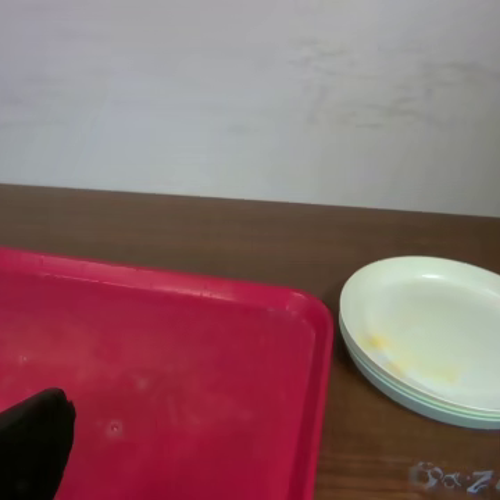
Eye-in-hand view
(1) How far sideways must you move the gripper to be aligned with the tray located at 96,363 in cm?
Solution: left 14.3
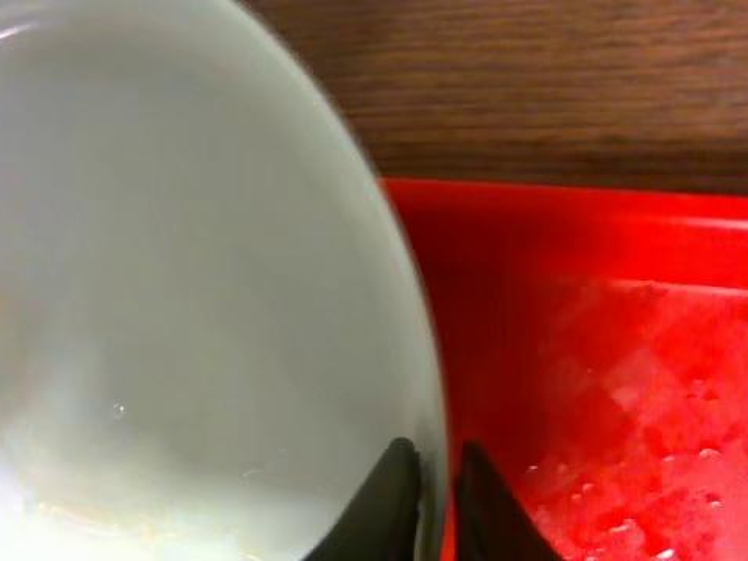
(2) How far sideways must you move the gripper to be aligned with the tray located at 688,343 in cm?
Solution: right 5.1
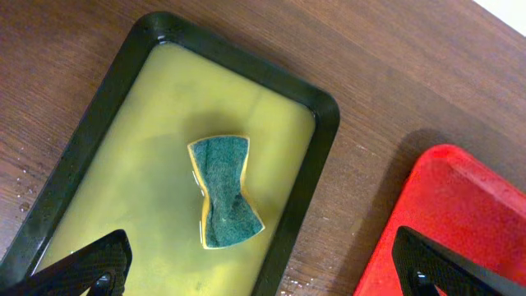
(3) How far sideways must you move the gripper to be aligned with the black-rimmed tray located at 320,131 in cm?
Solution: right 5.5
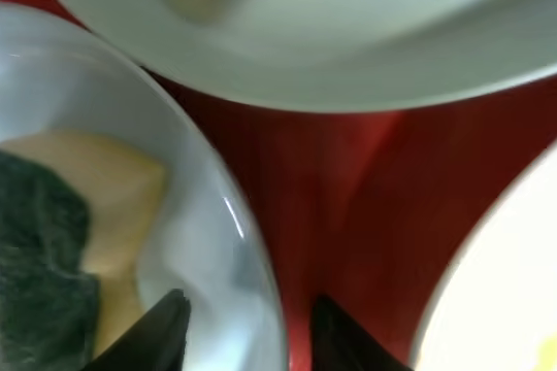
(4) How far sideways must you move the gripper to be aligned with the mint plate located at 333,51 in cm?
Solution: right 2.1
